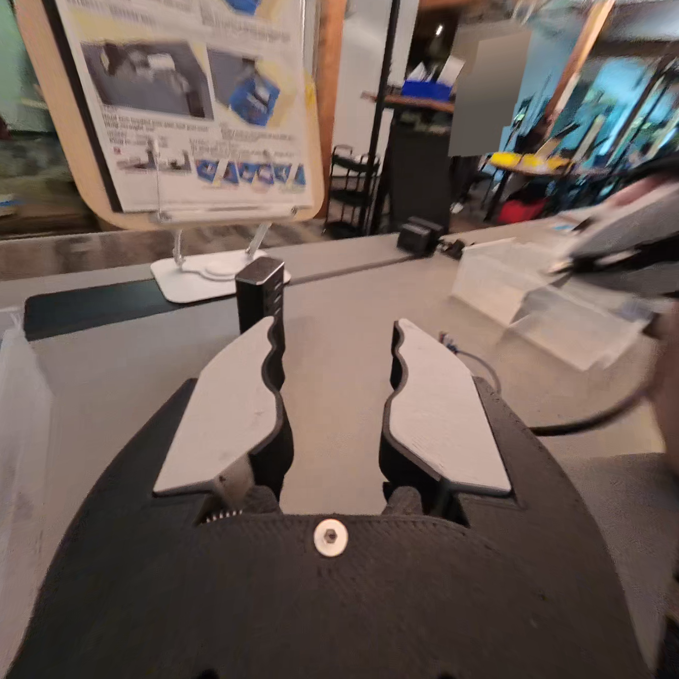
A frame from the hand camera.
Report the depth difference of the spot at pixel (36,339) with respect to the spot at pixel (36,420). (Unit: centimeters) Digits only.
Answer: 11.1
Looking at this photo, is the spot at pixel (452,486) farther from the camera than the spot at pixel (96,325)?
Answer: no
Which of the spot at pixel (134,570) and the spot at pixel (195,400) is at the greater distance from the camera?
Answer: spot at pixel (195,400)
Is the spot at pixel (395,248) in excess of 110 cm from the lens?
Answer: no
How long would a straight line from the spot at pixel (395,248) to the spot at pixel (36,339) be, in centimeters? Digits only.
Answer: 75.0
